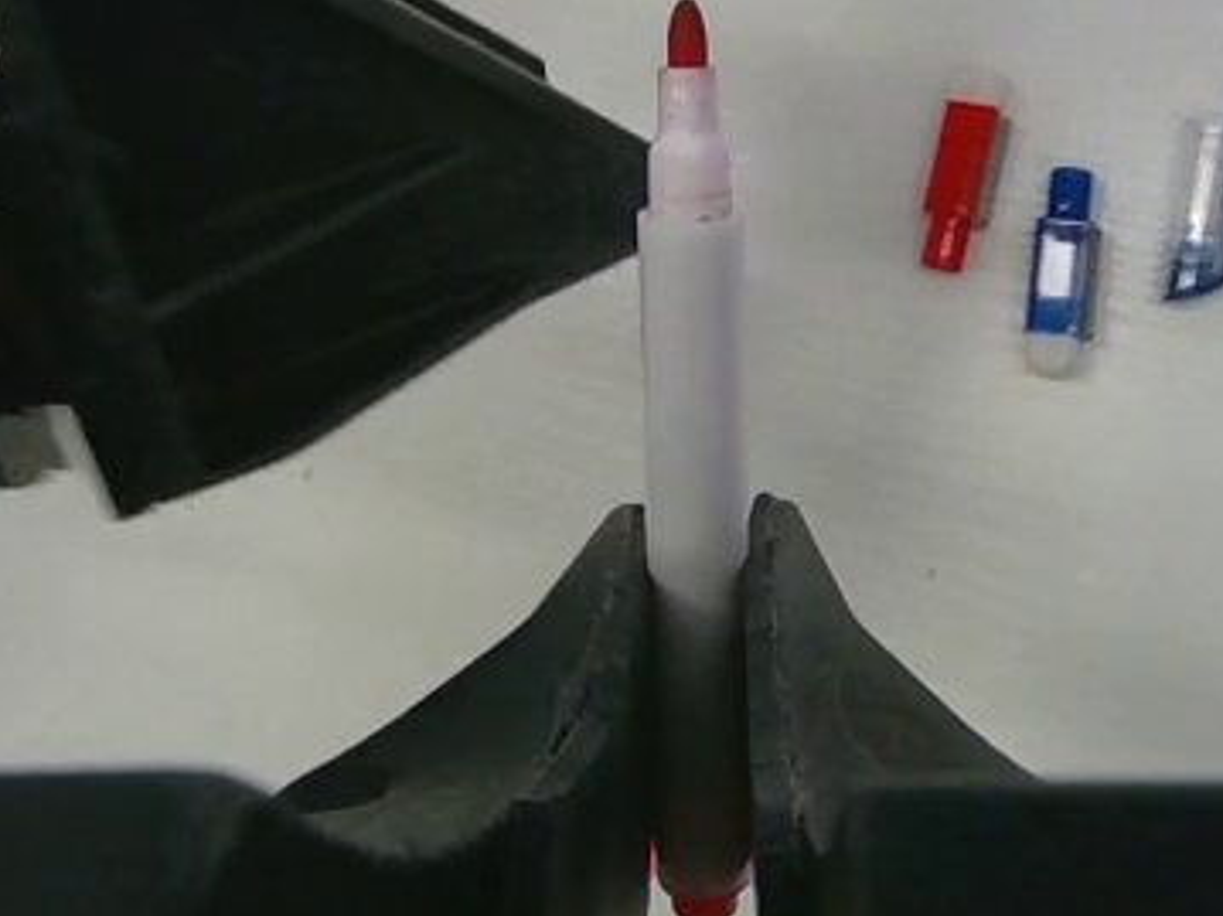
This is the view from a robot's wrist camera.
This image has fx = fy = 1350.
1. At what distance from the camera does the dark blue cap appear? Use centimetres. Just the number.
26.2
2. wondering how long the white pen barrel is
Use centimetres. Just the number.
6.2
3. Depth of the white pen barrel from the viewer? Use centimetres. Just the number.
11.9
